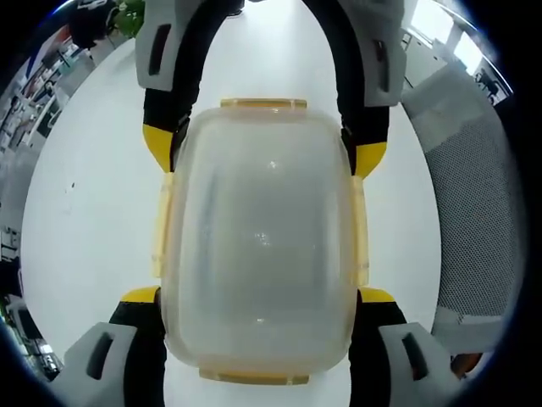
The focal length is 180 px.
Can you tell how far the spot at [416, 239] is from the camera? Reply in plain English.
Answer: From the lens, the spot at [416, 239] is about 15.3 cm away.
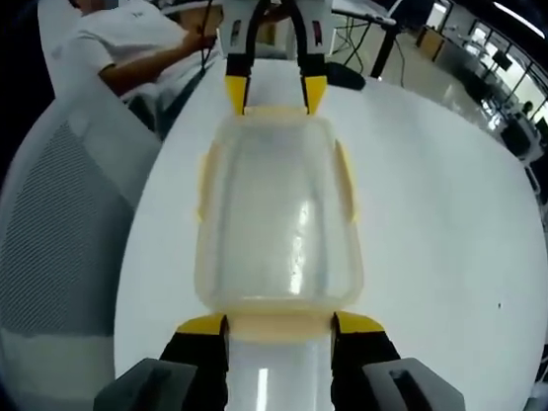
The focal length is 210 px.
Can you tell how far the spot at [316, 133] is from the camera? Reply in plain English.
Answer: From the lens, the spot at [316, 133] is about 23.0 cm away.
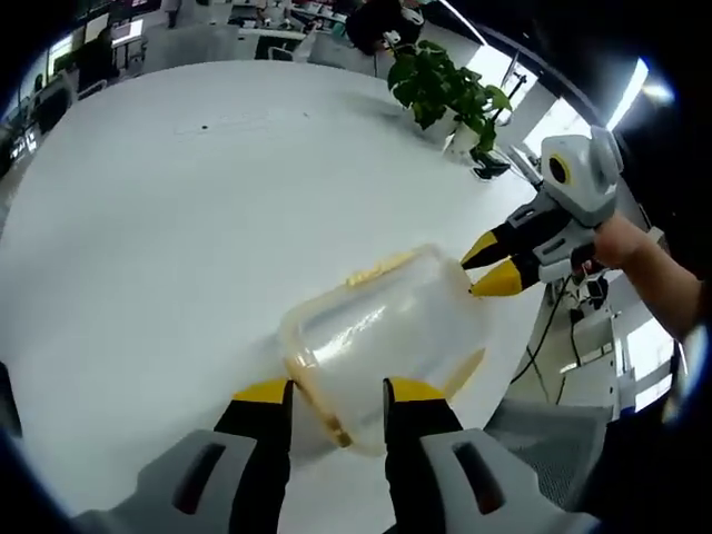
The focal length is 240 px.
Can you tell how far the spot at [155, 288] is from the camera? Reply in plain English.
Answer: From the lens, the spot at [155, 288] is about 16.3 cm away.
